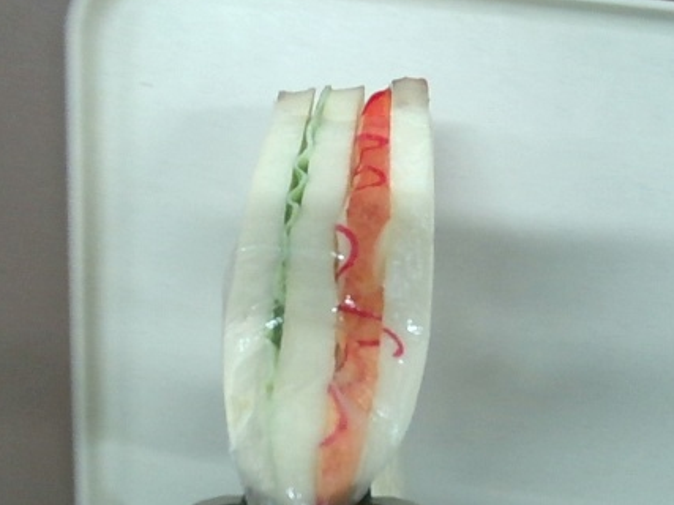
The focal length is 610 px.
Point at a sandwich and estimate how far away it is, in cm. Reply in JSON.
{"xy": [327, 314], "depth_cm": 13.3}
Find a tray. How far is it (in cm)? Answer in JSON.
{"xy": [644, 283], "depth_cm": 25.6}
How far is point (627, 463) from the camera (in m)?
0.278
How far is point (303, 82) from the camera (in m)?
0.239
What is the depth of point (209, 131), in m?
0.245
